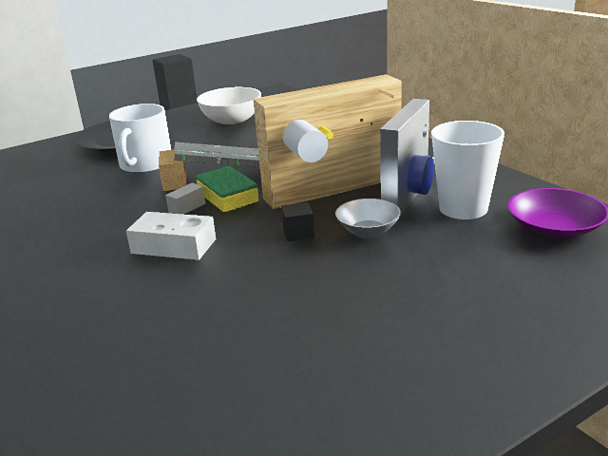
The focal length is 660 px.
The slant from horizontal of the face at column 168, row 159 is 1 degree.
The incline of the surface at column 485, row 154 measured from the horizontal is 83 degrees.
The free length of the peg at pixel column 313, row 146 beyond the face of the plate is 53 millimeters.
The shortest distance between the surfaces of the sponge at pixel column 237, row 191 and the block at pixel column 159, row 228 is 74 millimeters.
